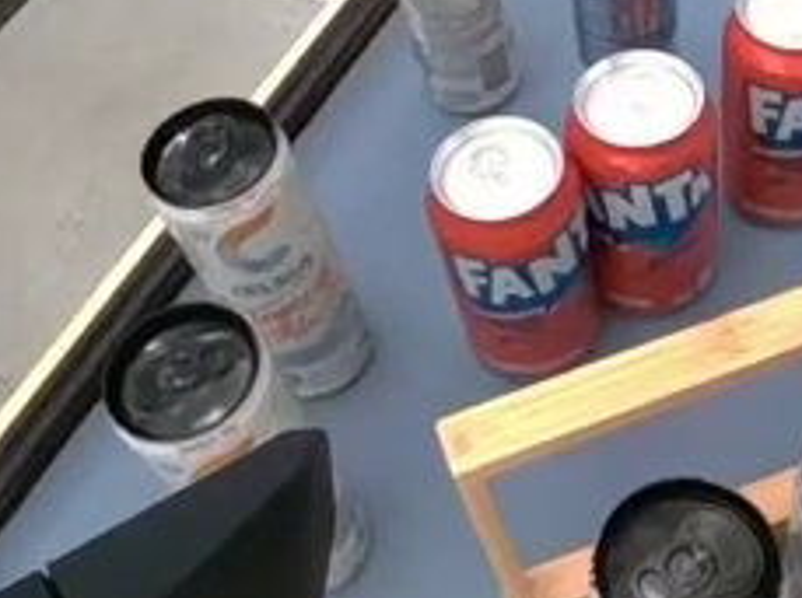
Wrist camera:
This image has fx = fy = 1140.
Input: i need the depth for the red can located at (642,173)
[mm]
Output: About 461mm from the camera.
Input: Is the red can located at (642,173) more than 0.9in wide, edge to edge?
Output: Yes
